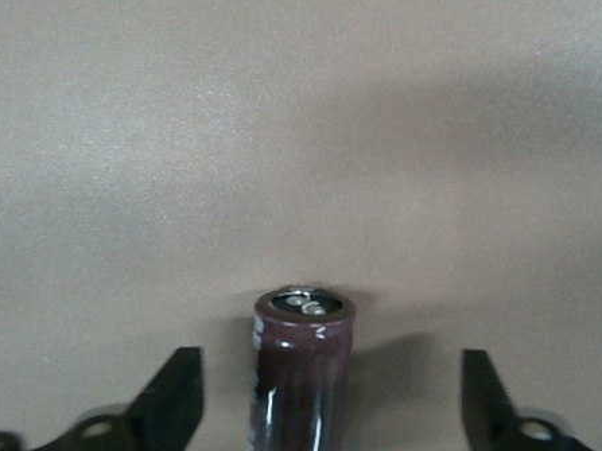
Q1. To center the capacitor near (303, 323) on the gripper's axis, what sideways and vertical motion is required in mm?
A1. 6 to the left and 28 up

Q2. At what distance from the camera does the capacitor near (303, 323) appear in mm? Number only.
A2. 140

